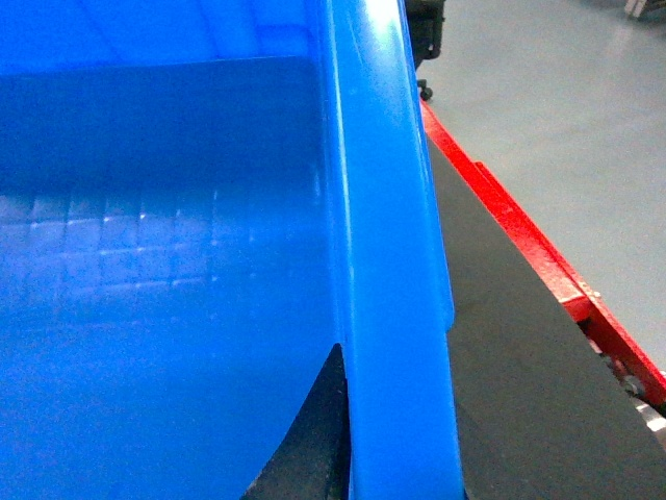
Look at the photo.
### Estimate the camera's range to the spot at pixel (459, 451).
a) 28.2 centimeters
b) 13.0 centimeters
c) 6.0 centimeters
c)

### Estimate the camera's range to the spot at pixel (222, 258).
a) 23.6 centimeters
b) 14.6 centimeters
a)

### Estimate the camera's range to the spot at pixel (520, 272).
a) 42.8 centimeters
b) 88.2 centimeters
a)

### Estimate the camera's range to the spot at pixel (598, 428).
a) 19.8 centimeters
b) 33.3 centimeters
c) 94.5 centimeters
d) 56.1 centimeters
b)

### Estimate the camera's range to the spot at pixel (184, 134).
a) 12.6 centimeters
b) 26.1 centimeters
b)

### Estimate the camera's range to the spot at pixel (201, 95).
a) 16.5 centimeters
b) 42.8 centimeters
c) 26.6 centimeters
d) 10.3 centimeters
c)

